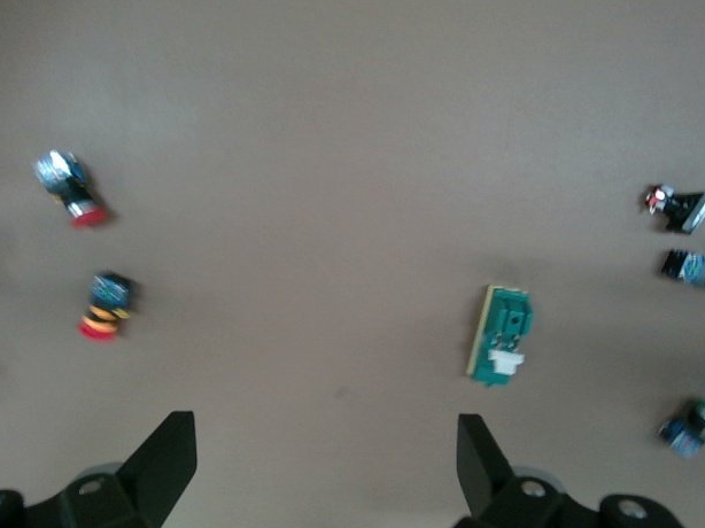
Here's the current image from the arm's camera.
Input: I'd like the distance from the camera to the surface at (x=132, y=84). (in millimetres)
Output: 494 mm.
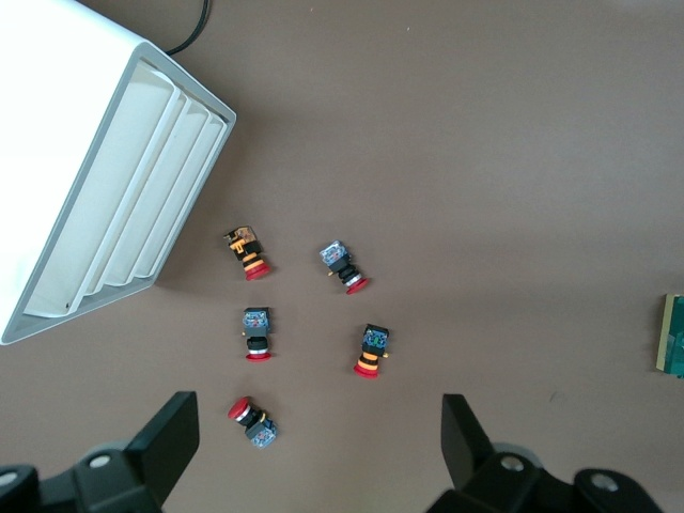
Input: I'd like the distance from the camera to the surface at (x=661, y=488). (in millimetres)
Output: 677 mm.
